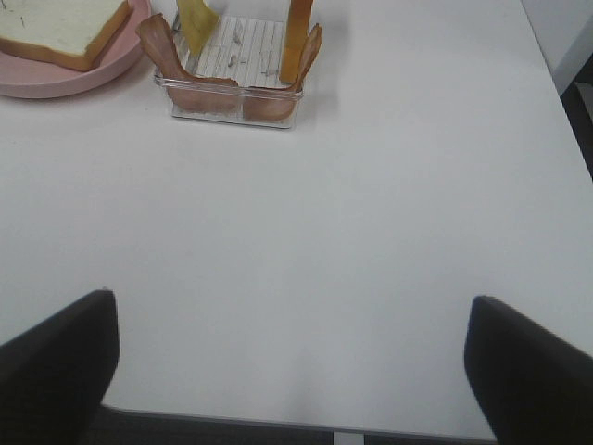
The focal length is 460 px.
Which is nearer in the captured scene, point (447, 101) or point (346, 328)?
point (346, 328)

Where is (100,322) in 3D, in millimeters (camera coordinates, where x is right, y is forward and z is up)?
(-45, 107, -27)

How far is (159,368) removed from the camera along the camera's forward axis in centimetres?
31.0

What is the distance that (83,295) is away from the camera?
33.4cm

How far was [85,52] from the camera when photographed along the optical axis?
0.45 metres

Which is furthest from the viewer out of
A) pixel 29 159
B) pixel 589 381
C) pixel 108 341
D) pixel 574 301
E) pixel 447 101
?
pixel 447 101

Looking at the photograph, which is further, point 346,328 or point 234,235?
point 234,235

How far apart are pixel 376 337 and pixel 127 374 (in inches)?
6.75

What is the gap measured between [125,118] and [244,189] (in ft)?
0.45

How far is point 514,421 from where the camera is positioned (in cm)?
10.0

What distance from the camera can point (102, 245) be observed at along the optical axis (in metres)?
0.36

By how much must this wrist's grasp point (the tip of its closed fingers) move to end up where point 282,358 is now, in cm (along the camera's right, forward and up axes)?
(-1.0, 20.0, -7.4)

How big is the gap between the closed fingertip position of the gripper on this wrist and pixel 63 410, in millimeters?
55

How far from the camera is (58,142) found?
0.41 metres

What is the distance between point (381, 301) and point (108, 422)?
0.20 meters

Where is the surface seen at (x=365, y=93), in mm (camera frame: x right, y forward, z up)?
(72, 482, 117)

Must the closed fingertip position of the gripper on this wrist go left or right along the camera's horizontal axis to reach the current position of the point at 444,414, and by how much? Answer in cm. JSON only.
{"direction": "right", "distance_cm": 9.7}

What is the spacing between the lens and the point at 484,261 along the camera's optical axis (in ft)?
1.24

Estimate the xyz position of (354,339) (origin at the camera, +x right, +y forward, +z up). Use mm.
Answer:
(41, 332, -96)

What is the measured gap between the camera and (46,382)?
86mm

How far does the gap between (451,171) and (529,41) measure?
9.66 inches

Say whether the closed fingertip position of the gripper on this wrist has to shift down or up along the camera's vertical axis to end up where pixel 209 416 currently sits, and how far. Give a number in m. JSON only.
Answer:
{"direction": "down", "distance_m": 0.103}

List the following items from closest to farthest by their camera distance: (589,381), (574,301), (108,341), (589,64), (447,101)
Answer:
(589,381), (108,341), (574,301), (447,101), (589,64)

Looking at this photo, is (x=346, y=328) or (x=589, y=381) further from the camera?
(x=346, y=328)

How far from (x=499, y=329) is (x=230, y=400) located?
0.24 m

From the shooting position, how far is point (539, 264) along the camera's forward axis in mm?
381

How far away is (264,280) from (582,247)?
0.882 feet
